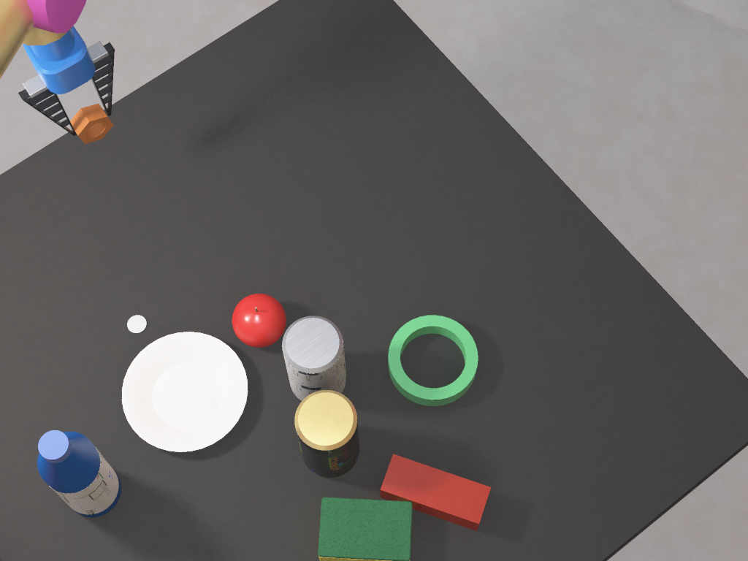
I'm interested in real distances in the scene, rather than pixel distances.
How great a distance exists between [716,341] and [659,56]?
633 millimetres

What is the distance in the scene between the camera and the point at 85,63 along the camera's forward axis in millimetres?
1249

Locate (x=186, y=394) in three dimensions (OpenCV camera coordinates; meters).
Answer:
(-0.217, 0.131, 1.441)

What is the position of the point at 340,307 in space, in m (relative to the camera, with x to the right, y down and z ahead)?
(-0.040, 0.032, 1.487)

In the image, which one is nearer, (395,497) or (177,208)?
(395,497)

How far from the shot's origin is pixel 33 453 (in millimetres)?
1419

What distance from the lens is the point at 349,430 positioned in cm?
130.0

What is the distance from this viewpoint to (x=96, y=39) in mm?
2615

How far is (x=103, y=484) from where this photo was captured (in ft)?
4.344

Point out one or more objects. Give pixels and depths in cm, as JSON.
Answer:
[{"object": "can", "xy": [314, 356], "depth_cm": 133.2}, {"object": "block", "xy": [435, 491], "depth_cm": 136.0}]

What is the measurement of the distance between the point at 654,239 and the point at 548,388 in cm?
105.5

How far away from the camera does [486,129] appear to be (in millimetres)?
1581

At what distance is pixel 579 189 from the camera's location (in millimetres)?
2464

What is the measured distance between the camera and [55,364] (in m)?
1.461

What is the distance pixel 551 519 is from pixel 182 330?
0.481m

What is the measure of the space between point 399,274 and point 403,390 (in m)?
0.154

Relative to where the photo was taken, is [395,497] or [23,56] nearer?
[395,497]

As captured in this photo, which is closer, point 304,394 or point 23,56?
point 304,394
